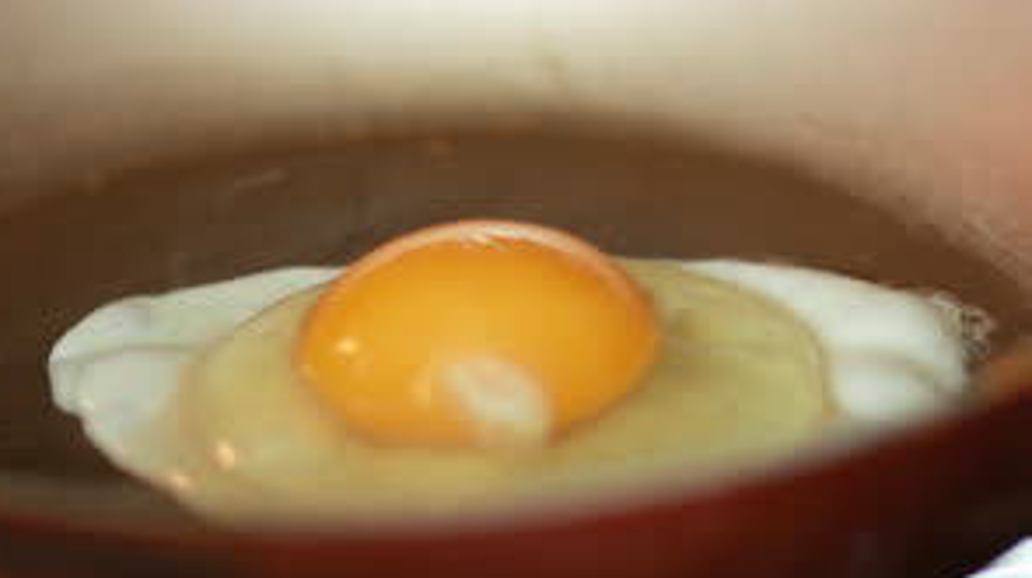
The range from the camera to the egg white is 387 mm.
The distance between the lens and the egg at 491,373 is 344 mm.
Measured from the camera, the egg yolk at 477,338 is 346 mm away.
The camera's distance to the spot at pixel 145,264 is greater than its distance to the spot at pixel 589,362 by 58 mm.
